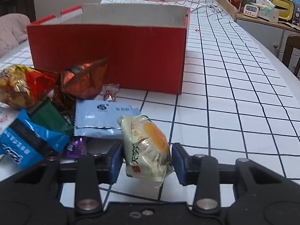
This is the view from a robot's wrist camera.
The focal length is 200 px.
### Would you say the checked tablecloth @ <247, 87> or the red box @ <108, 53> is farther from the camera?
the checked tablecloth

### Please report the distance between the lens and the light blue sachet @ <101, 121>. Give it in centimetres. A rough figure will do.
approximately 22 centimetres

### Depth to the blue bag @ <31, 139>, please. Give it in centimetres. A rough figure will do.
approximately 17 centimetres

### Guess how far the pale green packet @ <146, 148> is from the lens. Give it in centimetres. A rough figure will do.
approximately 13 centimetres

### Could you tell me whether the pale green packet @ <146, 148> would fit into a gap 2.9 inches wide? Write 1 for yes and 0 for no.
1

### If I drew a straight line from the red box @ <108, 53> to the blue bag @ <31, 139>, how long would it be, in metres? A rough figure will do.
approximately 0.17 metres

